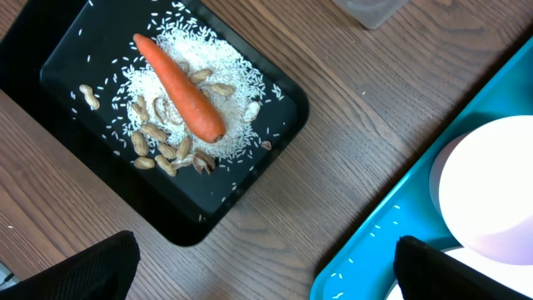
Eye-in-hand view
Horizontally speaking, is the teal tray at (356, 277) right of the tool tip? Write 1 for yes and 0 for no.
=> 1
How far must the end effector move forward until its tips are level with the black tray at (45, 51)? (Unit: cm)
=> Roughly 23.5 cm.
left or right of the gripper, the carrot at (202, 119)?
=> I'm going with left.
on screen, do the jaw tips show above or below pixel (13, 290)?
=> The jaw tips appear above pixel (13, 290) in the shot.
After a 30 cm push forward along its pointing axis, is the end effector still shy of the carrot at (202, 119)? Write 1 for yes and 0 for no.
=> 0
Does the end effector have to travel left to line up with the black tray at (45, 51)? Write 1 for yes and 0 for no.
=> 1
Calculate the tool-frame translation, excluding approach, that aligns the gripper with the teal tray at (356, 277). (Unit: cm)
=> Move the gripper 9.2 cm right and 16.6 cm down.
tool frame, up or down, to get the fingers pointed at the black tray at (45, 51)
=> It's up.
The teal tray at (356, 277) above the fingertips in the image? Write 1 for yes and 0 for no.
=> 0.
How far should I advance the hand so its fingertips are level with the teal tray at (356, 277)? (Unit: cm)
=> That'd be 12.0 cm.
